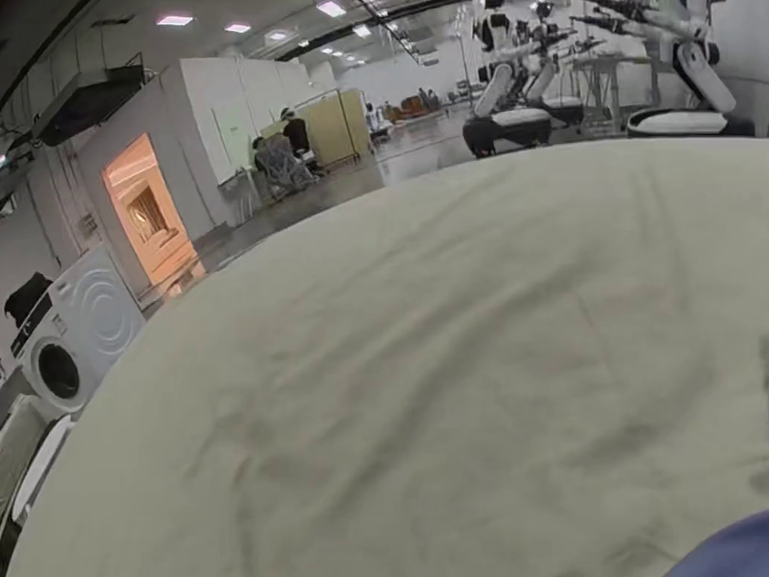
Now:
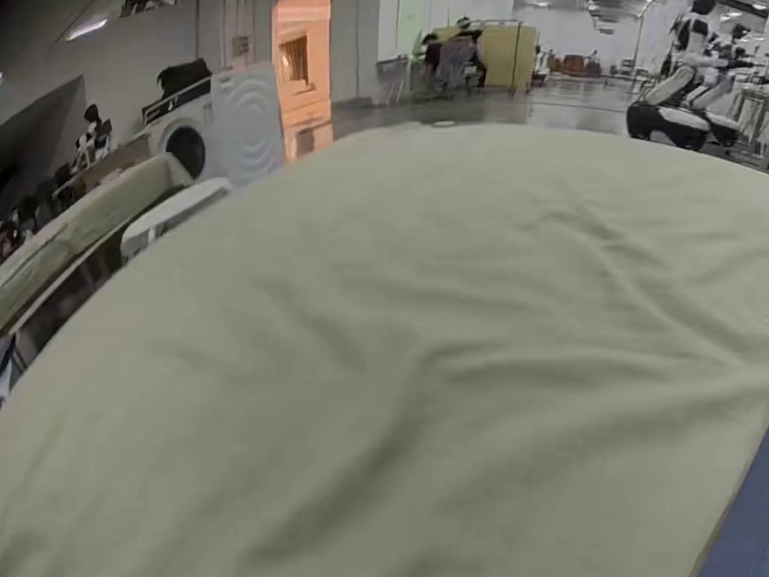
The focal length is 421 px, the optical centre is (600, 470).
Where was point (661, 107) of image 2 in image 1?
[494, 115]
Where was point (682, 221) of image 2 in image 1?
[393, 321]
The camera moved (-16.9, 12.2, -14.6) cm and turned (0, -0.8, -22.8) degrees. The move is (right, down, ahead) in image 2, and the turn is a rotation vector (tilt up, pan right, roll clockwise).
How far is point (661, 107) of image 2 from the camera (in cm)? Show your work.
Same point in image 1: (494, 115)
Lens distortion: too large to triangulate
Estimated depth ≈ 268.7 cm
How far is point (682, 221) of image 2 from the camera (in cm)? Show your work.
Same point in image 1: (393, 321)
Lens distortion: too large to triangulate
Estimated depth ≈ 38.8 cm
